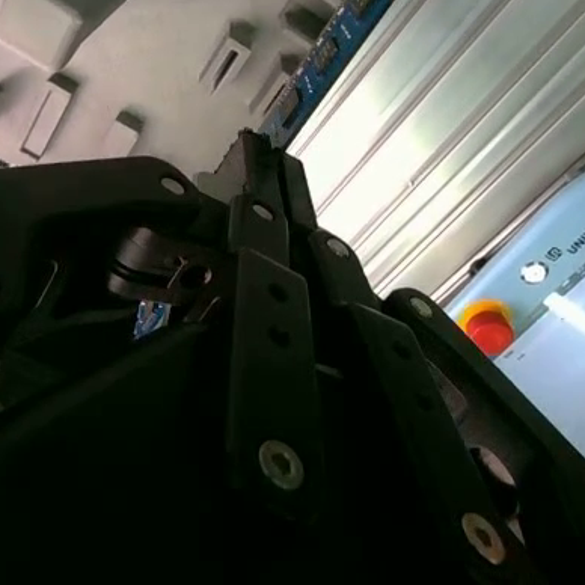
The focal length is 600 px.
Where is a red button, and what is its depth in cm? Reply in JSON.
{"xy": [489, 329], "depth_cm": 39.7}
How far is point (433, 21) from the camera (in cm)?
34.8
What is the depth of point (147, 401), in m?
0.074
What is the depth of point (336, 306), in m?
0.108
